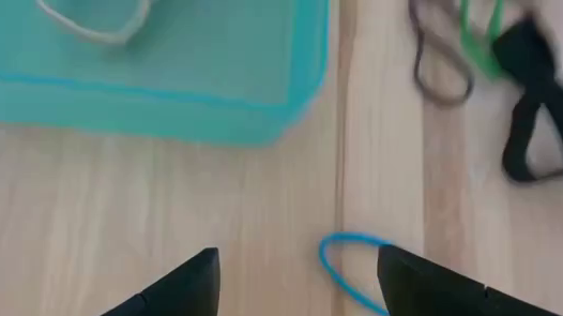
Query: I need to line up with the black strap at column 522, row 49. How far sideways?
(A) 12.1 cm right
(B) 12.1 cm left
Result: A
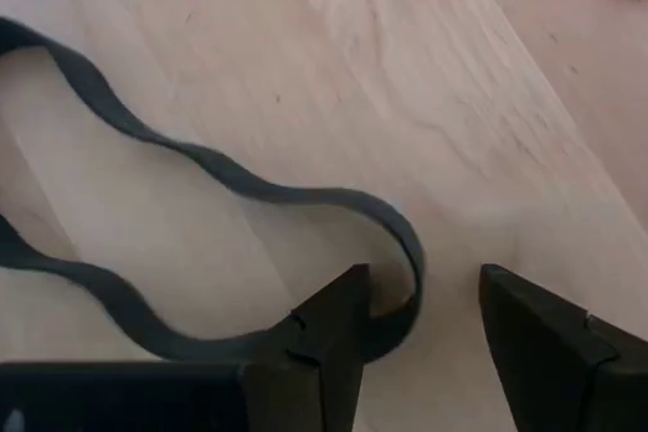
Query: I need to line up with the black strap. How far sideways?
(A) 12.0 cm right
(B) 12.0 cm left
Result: B
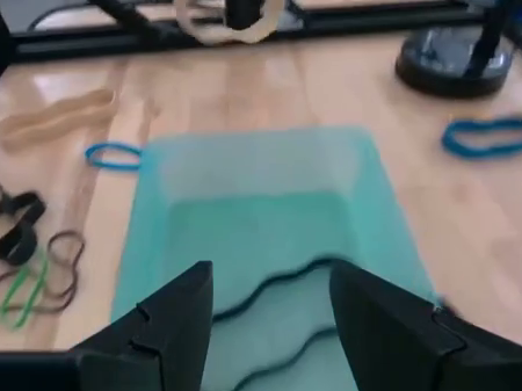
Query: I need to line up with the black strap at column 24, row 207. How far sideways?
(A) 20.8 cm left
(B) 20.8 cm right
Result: A
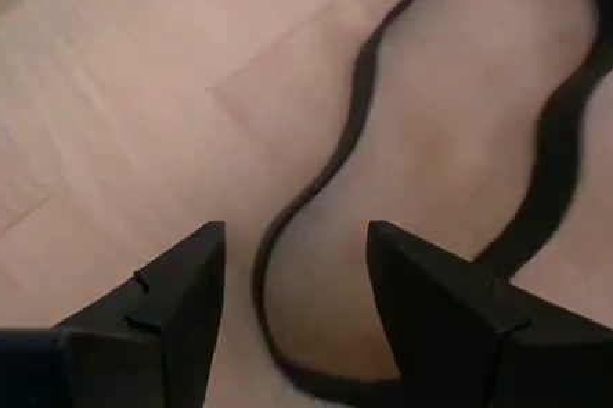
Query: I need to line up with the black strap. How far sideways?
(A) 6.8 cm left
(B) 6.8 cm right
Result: B
